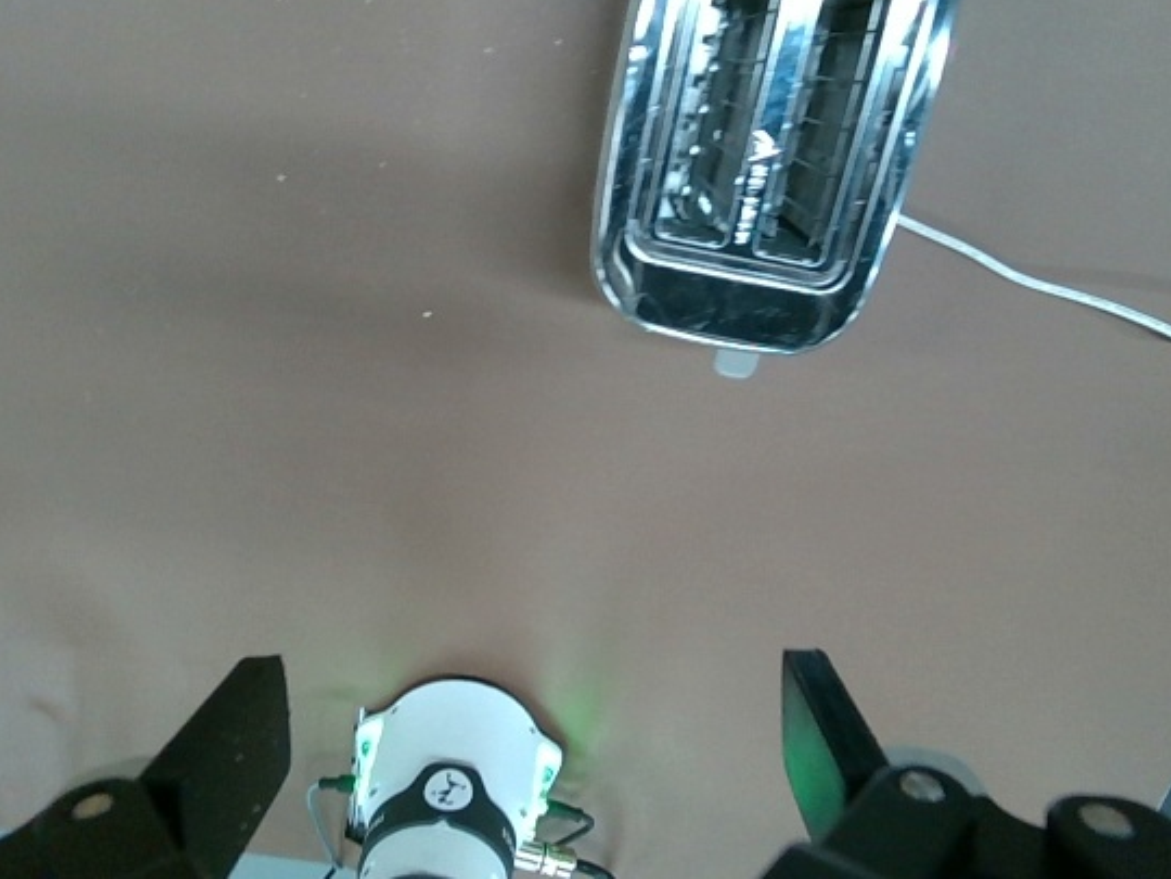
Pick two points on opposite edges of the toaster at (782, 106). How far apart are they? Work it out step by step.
Physical span: about 15.2 cm
Endpoints: (618, 67), (917, 139)
Span in pixels = sqrt((917 - 618)^2 + (139 - 67)^2) = 308 px
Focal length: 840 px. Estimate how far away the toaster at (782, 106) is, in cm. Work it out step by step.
Depth = focal length * physical span / span in pixels = 840 * 15.2 / 308 = 41.5 cm
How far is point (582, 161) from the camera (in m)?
0.592
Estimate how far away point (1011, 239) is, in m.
0.612
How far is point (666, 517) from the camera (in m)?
0.689
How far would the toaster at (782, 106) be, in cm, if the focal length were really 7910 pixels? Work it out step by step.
Depth = focal length * physical span / span in pixels = 7910 * 15.2 / 308 = 390.4 cm
